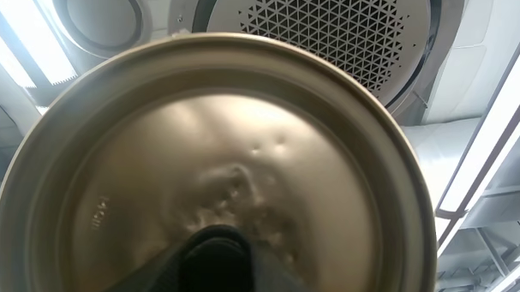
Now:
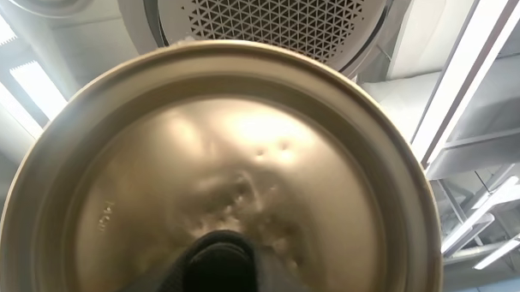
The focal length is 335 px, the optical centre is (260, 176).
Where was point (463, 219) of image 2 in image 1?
[504, 272]
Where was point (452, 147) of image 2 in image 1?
[492, 195]
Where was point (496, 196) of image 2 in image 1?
out of view
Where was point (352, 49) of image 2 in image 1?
[388, 94]
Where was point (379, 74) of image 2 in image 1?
[415, 118]
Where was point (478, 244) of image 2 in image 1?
out of view
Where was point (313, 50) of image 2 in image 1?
hidden
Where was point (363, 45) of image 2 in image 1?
[400, 92]
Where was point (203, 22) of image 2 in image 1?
hidden
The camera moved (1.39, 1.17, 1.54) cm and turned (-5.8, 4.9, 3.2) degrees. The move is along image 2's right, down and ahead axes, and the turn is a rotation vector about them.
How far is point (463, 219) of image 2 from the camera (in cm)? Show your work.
Same point in image 1: (504, 272)
Lens distortion: small
With the camera's turn undone = (504, 272) rotated by (5.8, -4.9, -3.2) degrees = (462, 220)
Disparity in x = 462 - 463 = -1 px, too small to triangulate
Depth ≈ 235.9 cm
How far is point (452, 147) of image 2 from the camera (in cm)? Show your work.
Same point in image 1: (492, 195)
Lens distortion: small
With the camera's turn undone = (492, 195) rotated by (5.8, -4.9, -3.2) degrees = (452, 149)
Disparity in y = 149 - 147 = 2 px, too small to triangulate
Depth ≈ 176.1 cm
